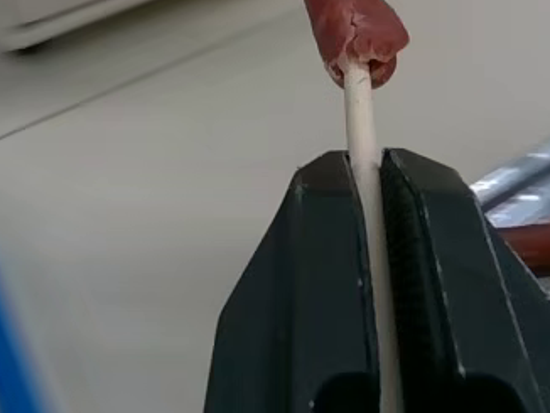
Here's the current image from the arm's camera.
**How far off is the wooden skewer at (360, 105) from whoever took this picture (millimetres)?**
I'd say 107 mm.

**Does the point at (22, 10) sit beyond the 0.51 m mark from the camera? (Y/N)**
N

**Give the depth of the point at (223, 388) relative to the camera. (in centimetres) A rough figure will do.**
The camera is 6 cm from the point at (223, 388).

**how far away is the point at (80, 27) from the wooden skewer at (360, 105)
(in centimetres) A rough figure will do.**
It comes to 31 cm.

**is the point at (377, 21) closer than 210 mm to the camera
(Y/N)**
Y

